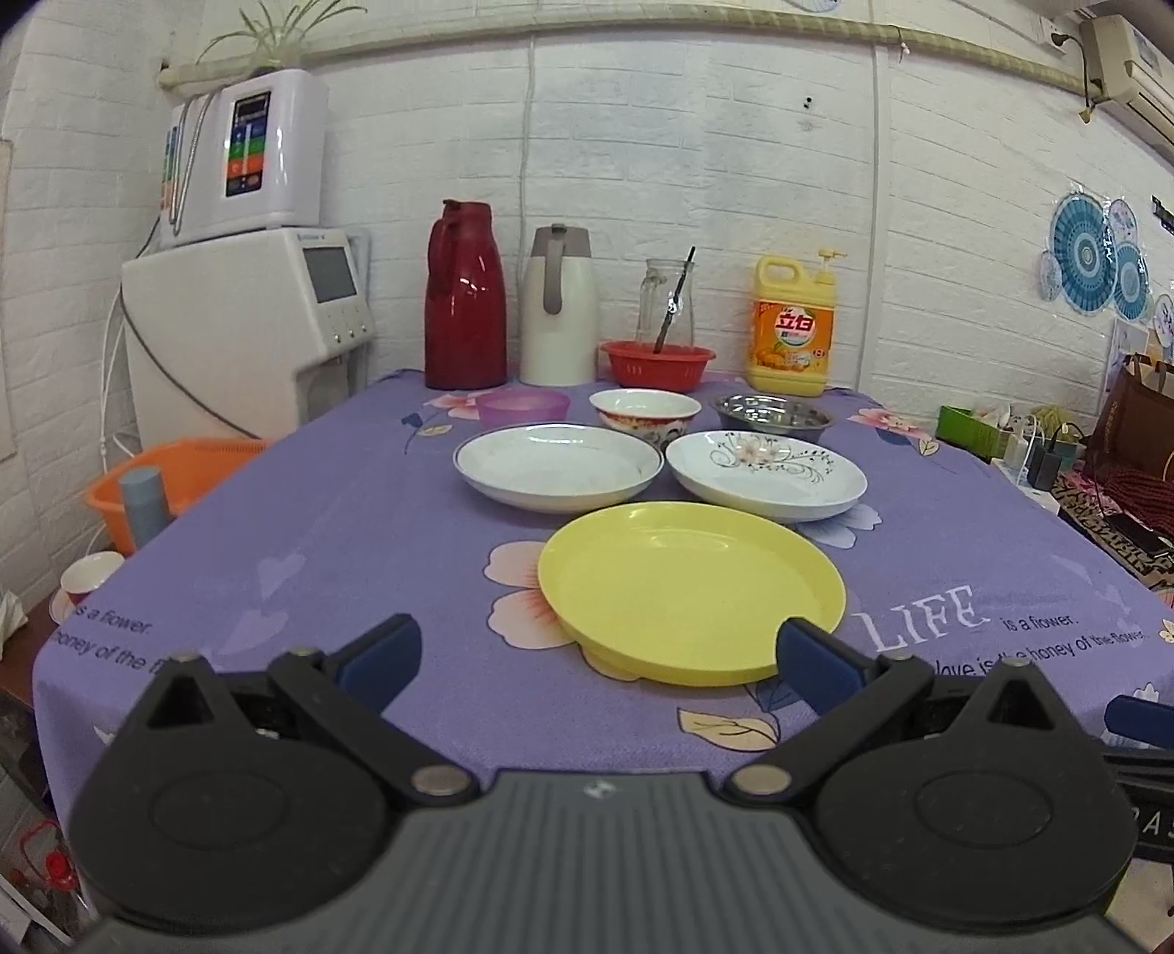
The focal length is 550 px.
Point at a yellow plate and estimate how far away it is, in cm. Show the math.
Pixel: (682, 594)
Endpoints: (537, 574), (842, 614)
Size in the image = √((842 − 537)² + (614 − 574)²) = 308 px
True size ≈ 17.4 cm
Distance = focal length × true size ÷ size in the image = 550 × 17.4 ÷ 308 = 31.1 cm
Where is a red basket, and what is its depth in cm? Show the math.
Pixel: (679, 369)
Endpoints: (610, 362), (704, 370)
Size in the image = √((704 − 610)² + (370 − 362)²) = 94 px
True size ≈ 14.7 cm
Distance = focal length × true size ÷ size in the image = 550 × 14.7 ÷ 94 = 86.0 cm
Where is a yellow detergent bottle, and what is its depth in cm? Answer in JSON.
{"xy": [792, 316], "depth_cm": 85.0}
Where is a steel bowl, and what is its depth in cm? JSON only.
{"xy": [792, 412], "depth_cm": 61.2}
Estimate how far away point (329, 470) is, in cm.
47.2
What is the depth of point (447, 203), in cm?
72.4
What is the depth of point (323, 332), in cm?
72.9
